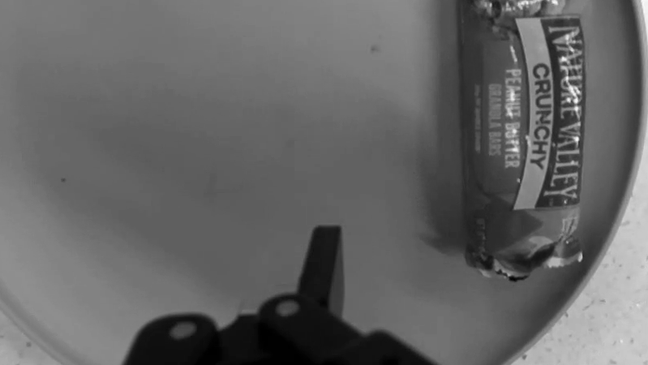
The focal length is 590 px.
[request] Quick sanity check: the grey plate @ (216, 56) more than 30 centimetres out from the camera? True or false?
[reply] False.
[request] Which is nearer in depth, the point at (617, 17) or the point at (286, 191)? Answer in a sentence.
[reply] The closer one is the point at (617, 17).
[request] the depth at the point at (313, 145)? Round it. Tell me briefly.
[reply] 23 centimetres.
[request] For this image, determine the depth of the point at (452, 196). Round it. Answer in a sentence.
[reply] That's 23 centimetres.
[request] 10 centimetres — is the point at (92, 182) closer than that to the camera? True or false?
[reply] False.
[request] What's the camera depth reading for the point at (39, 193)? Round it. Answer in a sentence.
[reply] It's 25 centimetres away.
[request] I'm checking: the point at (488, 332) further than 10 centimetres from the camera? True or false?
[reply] True.
